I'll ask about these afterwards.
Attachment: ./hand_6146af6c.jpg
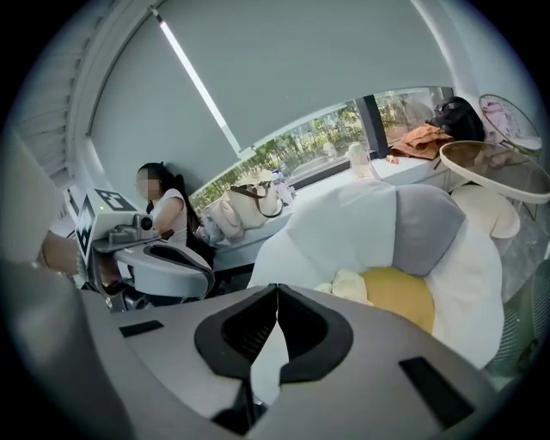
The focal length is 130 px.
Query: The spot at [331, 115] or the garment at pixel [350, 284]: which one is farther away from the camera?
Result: The spot at [331, 115].
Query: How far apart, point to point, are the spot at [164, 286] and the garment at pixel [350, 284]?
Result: 480 millimeters.
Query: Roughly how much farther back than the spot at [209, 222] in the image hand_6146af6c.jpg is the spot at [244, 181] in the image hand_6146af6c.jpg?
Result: 461 millimeters.
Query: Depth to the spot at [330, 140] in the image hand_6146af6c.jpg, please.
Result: 916 millimeters.
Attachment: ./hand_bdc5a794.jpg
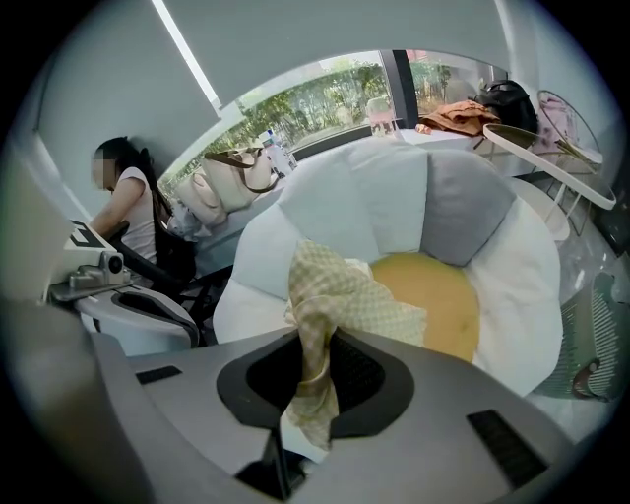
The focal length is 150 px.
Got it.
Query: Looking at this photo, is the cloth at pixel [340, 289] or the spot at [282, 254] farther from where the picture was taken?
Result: The spot at [282, 254].
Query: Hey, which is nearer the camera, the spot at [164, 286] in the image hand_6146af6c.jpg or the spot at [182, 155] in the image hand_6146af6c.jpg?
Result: The spot at [164, 286] in the image hand_6146af6c.jpg.
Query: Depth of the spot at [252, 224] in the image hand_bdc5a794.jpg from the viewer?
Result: 427 millimeters.
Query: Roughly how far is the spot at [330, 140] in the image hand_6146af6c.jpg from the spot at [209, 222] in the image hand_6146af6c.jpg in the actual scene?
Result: 1093 millimeters.
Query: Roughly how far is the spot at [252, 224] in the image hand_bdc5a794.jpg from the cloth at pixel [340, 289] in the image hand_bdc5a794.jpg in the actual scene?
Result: 404 millimeters.
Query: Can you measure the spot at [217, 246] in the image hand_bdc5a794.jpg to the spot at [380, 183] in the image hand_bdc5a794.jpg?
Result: 853 millimeters.
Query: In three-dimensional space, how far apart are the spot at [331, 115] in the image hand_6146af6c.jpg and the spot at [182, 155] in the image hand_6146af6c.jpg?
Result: 1127 millimeters.
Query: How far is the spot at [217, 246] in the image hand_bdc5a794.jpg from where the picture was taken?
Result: 752 millimeters.
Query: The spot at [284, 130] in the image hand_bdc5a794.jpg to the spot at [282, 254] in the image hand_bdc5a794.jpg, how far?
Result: 928 millimeters.
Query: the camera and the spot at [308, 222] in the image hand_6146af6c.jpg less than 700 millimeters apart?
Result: Yes.
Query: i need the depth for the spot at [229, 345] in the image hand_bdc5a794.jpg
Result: 66 millimeters.
